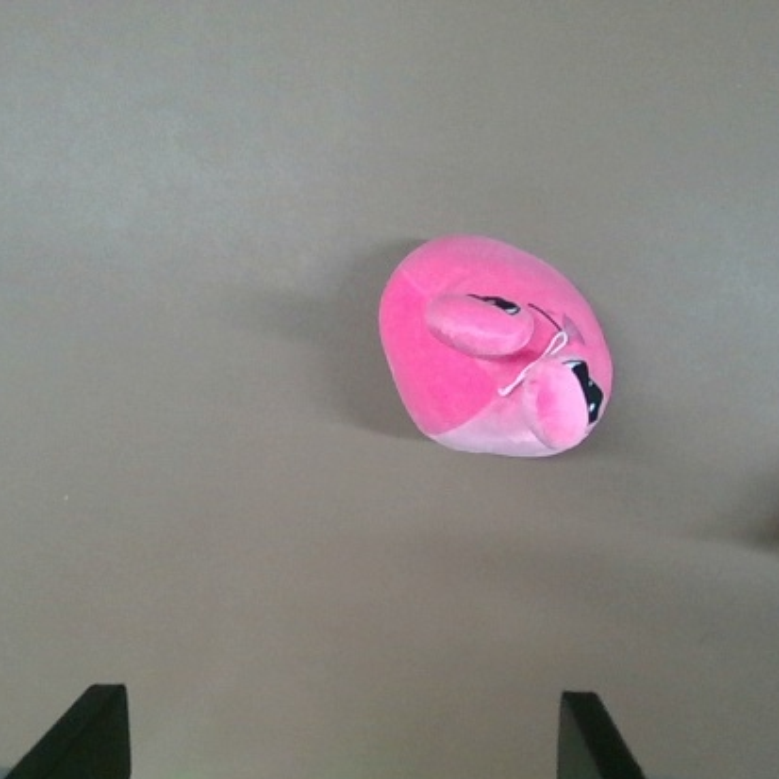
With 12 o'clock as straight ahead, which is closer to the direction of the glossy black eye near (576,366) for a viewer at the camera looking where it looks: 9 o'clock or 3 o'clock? 3 o'clock.
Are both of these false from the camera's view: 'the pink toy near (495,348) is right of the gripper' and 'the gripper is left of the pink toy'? No.
